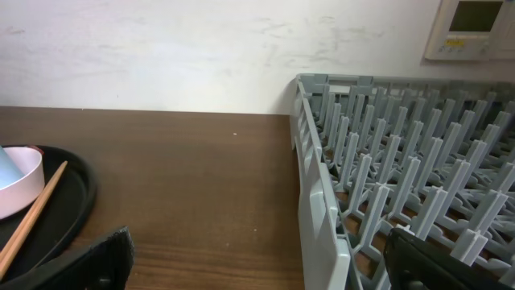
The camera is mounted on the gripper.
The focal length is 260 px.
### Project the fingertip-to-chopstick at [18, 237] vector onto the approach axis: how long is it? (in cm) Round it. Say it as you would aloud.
fourteen centimetres

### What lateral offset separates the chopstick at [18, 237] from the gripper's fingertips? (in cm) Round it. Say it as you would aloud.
left: twenty-six centimetres

